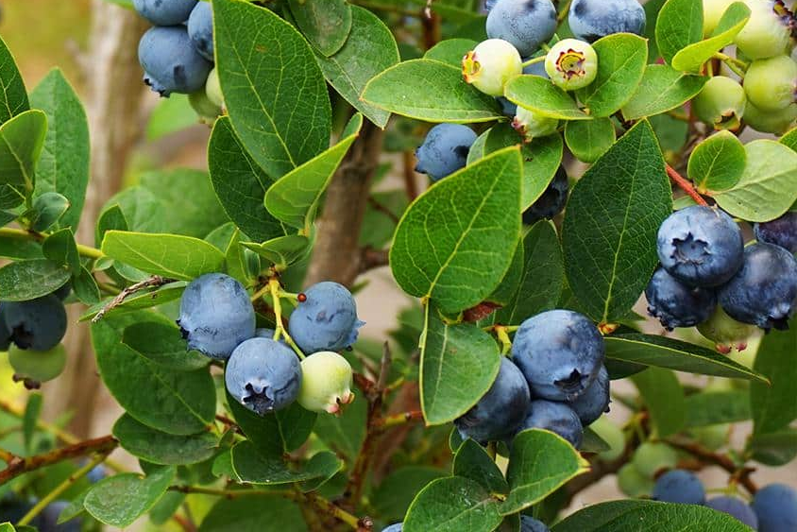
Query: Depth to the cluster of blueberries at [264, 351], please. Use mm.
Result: 294
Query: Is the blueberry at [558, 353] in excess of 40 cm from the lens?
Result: no
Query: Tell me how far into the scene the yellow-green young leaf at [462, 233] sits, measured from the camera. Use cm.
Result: 28.5
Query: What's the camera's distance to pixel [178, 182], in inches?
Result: 16.2
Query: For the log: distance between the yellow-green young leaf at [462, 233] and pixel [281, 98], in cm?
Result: 4.1
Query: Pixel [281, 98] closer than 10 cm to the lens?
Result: no
